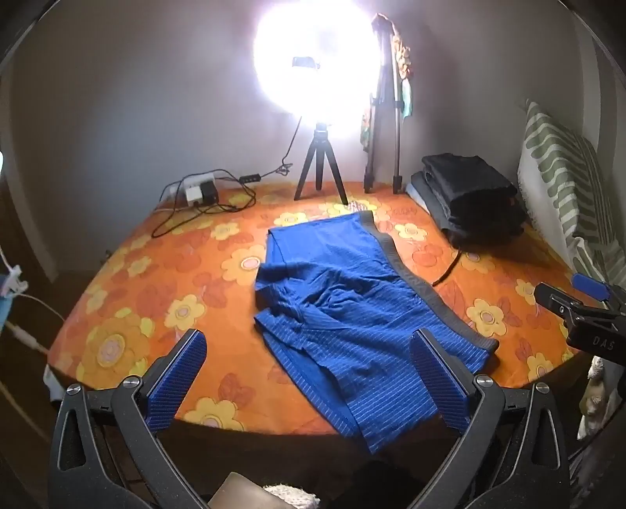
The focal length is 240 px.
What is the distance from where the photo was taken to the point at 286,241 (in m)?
0.43

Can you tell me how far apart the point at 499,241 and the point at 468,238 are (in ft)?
0.40

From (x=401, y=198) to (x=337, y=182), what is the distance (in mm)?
191

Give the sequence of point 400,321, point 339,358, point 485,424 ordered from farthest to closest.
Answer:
point 400,321
point 339,358
point 485,424

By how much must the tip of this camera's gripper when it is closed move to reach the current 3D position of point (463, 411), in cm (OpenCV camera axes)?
(5.0, 1.4, -7.6)

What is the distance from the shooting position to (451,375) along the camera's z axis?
6.8cm

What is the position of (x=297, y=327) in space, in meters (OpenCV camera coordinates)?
(-0.016, 0.079, 0.279)

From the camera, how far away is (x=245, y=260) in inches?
15.89

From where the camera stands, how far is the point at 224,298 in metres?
0.33

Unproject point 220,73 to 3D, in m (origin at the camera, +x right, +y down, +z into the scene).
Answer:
(-0.243, -0.508, 0.473)

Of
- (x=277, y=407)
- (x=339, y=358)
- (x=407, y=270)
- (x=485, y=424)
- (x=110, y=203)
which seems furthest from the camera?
(x=110, y=203)

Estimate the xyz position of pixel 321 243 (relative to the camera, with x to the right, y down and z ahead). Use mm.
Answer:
(19, -29, 411)

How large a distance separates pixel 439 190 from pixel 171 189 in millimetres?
721

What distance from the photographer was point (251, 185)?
0.70 meters

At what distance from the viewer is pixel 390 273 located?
343mm

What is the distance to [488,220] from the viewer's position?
391mm

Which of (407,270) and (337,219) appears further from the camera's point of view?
(337,219)

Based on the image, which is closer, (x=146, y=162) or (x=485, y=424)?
(x=485, y=424)

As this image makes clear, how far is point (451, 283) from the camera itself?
1.109 ft

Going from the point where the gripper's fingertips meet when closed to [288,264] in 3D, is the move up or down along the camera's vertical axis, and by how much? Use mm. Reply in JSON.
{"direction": "up", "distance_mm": 30}

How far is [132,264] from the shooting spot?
41.9 cm

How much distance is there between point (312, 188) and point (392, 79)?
0.38m

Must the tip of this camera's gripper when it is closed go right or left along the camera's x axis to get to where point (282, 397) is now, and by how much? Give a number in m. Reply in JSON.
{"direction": "left", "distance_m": 0.029}

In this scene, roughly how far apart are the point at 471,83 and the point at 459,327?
72.2 centimetres

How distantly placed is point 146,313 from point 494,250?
666 millimetres

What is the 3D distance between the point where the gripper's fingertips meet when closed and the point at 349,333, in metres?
0.15

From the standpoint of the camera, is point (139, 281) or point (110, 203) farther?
point (110, 203)
